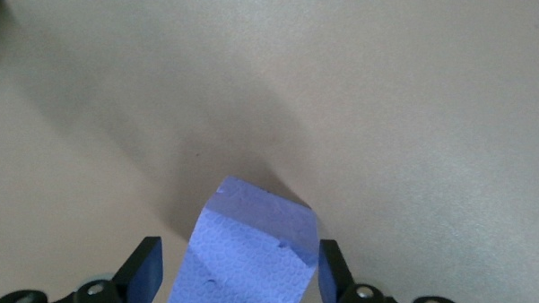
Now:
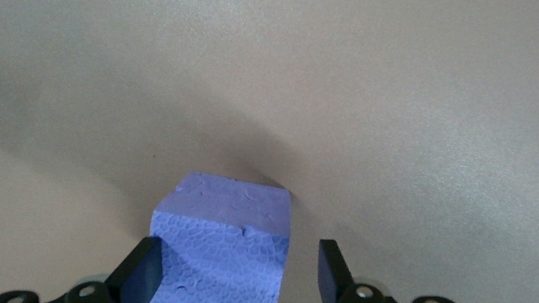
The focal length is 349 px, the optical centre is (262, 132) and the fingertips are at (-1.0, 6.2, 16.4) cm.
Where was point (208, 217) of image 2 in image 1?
[250, 223]
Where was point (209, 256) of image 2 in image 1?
[244, 259]
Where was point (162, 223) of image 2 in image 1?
[209, 221]
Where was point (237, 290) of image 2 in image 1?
[261, 294]
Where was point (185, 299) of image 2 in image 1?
[212, 292]
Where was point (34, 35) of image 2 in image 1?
[114, 23]
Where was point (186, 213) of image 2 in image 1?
[231, 216]
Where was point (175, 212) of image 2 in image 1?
[222, 212]
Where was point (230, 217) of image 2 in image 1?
[269, 227]
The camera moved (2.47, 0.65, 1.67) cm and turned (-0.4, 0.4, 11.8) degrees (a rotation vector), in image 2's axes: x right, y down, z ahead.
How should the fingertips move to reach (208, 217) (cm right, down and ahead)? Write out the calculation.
In image 1: (250, 223)
Lens distortion: small
With the camera's turn undone = (250, 223) rotated by (0.4, -0.4, -11.8) degrees = (266, 221)
Disparity in x = 266 − 208 = 58 px
Pixels from centre = 266 − 262 = 4 px
Depth = (focal length × move right − pixels from centre × move ahead) / disparity = (349 × 2.47 − 4 × 1.67) / 58 = (862.03 − 6.68) / 58 = 855.35 / 58 = 14.7 cm
Right of the camera = (x − centre x) × depth / focal length = (208 − 262) × 14.7 / 349 = -2.3 cm
Down from the camera = (y − centre y) × depth / focal length = (217 − 132) × 14.7 / 349 = 3.6 cm
Offset = (right, down, depth) − fingertips = (-2.3, 3.6, 14.7) − (-1.0, 6.2, 16.4) = (-1.3, -2.6, -1.7) cm
Between the fingers? no
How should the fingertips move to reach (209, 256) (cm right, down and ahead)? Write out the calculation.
In image 1: (244, 259)
Lens distortion: small
With the camera's turn undone = (244, 259) rotated by (0.4, -0.4, -11.8) degrees = (268, 258)
Disparity in x = 268 − 209 = 59 px
Pixels from centre = 268 − 262 = 6 px
Depth = (focal length × move right − pixels from centre × move ahead) / disparity = (349 × 2.47 − 6 × 1.67) / 59 = (862.03 − 10.02) / 59 = 852.01 / 59 = 14.4 cm
Right of the camera = (x − centre x) × depth / focal length = (209 − 262) × 14.4 / 349 = -2.2 cm
Down from the camera = (y − centre y) × depth / focal length = (256 − 132) × 14.4 / 349 = 5.1 cm
Offset = (right, down, depth) − fingertips = (-2.2, 5.1, 14.4) − (-1.0, 6.2, 16.4) = (-1.2, -1.1, -2.0) cm
Between the fingers? maybe
